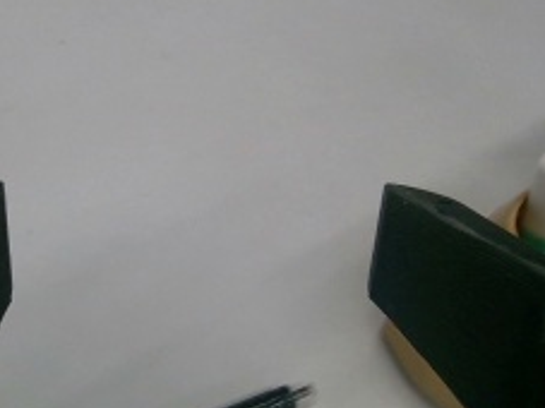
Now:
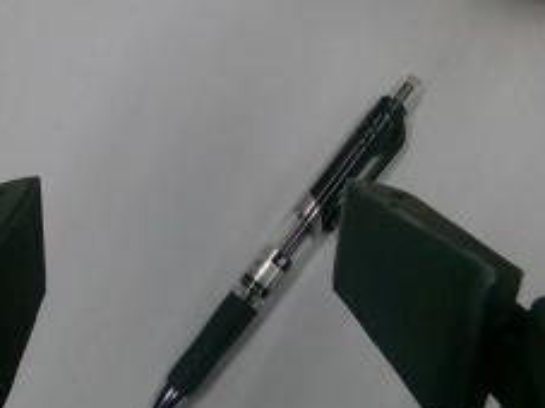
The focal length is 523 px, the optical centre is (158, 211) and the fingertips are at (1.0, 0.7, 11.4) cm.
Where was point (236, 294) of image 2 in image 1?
out of view
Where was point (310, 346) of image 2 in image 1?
out of view
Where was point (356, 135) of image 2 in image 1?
[251, 401]
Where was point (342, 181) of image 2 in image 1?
out of view
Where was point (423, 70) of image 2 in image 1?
[320, 387]
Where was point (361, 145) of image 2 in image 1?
out of view
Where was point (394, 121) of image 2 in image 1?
out of view
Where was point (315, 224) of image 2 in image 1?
out of view
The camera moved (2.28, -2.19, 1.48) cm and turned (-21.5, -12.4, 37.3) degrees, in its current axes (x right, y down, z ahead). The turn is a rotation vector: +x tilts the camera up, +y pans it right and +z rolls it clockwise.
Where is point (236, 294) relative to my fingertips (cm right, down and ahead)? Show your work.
Match in image 1: out of view, so can't triangulate
Estimated depth ≈ 18.0 cm
Right of the camera = (x - centre x) × depth / focal length = (236 - 158) × 18.0 / 523 = 2.7 cm
Down from the camera = (y - centre y) × depth / focal length = (294 - 211) × 18.0 / 523 = 2.9 cm
From the fingertips = (right, down, depth) - fingertips = (2.7, 2.9, 18.0) - (1.0, 0.7, 11.4) = (1.7, 2.2, 6.6) cm
Between the fingers? no
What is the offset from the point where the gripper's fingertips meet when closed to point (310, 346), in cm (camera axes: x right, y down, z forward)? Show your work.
Match in image 1: out of view, so can't triangulate
Estimated depth ≈ 17.8 cm
Right of the camera = (x - centre x) × depth / focal length = (310 - 158) × 17.8 / 523 = 5.2 cm
Down from the camera = (y - centre y) × depth / focal length = (346 - 211) × 17.8 / 523 = 4.6 cm
From the fingertips = (right, down, depth) - fingertips = (5.2, 4.6, 17.8) - (1.0, 0.7, 11.4) = (4.2, 3.9, 6.4) cm
Between the fingers? no
